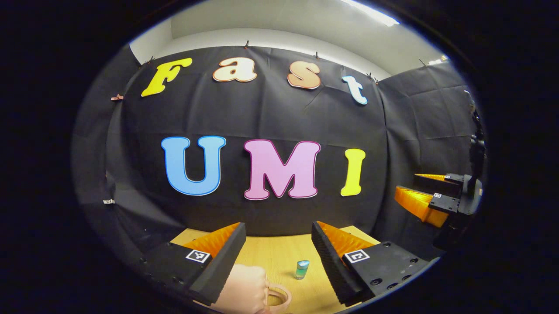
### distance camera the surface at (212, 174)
59.9 centimetres

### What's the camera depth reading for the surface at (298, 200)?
69.4 centimetres

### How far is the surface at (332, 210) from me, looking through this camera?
74.6 centimetres

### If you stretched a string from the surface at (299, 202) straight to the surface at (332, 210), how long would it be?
23.2 centimetres

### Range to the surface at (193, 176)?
57.8 centimetres

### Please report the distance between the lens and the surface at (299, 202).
69.6 centimetres

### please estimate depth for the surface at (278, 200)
67.4 centimetres

